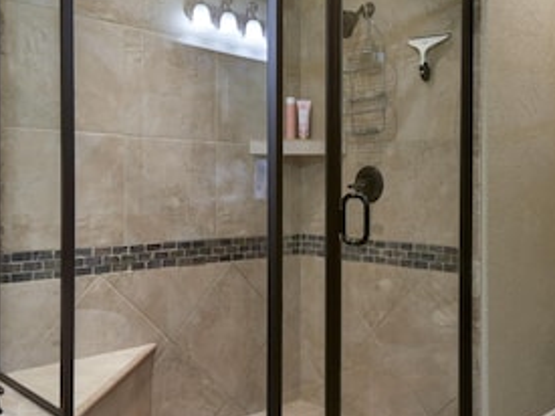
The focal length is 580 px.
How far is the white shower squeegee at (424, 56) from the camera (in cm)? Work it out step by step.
Edges: (428, 35), (428, 81)
Real size ≈ 19.8 cm
Size in the image = 81 − 35 = 46 px
Distance = focal length × real size ÷ size in the image = 580 × 19.8 ÷ 46 = 249.7 cm
